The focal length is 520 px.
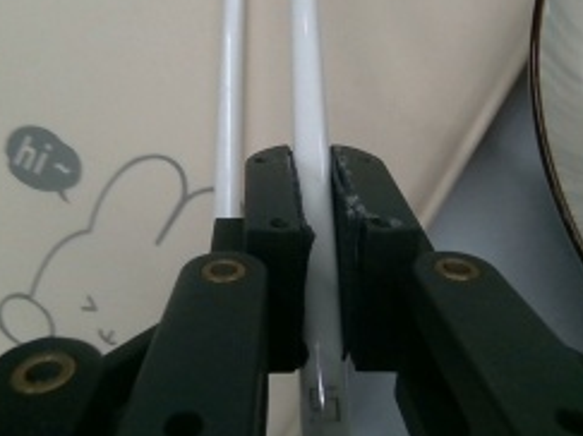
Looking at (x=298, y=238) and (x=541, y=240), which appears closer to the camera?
(x=298, y=238)

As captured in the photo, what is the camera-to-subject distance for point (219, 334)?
0.06 meters

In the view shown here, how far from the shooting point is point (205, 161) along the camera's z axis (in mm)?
147

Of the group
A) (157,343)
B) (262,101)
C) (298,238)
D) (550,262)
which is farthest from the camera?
(262,101)

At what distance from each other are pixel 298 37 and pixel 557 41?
6.0 cm

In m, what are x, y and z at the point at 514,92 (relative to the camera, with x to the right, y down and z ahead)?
(0.056, -0.031, 0.130)

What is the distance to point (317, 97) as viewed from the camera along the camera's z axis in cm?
12.4

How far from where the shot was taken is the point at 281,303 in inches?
3.35

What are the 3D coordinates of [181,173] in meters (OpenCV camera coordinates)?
(-0.031, -0.013, 0.148)

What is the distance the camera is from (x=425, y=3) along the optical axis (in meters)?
0.14

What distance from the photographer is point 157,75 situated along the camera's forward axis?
6.16 inches

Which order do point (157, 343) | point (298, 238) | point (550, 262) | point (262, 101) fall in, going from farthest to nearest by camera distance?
point (262, 101)
point (550, 262)
point (298, 238)
point (157, 343)

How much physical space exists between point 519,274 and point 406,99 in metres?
0.05

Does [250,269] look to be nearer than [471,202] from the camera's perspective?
Yes

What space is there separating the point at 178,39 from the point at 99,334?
0.09 meters

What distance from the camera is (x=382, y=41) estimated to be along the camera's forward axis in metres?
0.14

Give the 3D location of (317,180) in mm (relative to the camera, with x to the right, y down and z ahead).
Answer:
(5, -8, 107)

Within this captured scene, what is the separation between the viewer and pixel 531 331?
64 millimetres

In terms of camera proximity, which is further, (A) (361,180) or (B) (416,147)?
(B) (416,147)

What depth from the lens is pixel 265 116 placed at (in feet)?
0.48

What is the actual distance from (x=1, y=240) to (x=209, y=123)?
0.08m

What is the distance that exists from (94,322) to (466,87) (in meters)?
0.12
